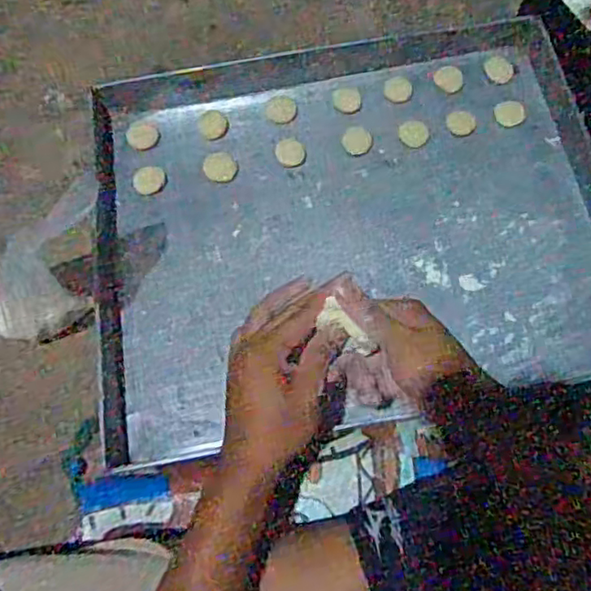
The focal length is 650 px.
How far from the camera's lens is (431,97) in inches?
28.64

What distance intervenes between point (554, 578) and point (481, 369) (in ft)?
0.631

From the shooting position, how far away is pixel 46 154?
75.3cm

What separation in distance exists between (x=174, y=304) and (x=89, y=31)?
0.400 meters

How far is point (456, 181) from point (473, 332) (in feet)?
0.577

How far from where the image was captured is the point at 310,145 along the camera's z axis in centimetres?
71.9

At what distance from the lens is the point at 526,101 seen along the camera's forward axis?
0.711 m

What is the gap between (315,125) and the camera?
0.727 m

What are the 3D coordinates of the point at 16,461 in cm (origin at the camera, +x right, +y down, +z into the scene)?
(-25.3, 14.9, 62.5)

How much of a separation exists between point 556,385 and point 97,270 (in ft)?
1.531

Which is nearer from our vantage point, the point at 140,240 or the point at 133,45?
the point at 140,240

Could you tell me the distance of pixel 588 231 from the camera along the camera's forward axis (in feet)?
2.133

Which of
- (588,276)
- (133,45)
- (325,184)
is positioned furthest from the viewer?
(133,45)

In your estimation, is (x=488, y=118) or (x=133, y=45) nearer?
(x=488, y=118)

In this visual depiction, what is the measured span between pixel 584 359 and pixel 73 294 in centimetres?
50.6

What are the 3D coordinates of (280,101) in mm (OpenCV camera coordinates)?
(-17, -228, 743)

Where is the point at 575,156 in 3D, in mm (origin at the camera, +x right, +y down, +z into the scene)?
(308, -154, 676)

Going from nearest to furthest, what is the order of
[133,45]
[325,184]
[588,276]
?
[588,276], [325,184], [133,45]

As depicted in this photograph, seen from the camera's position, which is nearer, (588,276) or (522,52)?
(588,276)

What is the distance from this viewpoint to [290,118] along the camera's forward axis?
734 mm

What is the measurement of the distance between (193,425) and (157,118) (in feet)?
1.142

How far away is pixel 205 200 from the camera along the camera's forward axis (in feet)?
2.316

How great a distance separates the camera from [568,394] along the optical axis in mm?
604
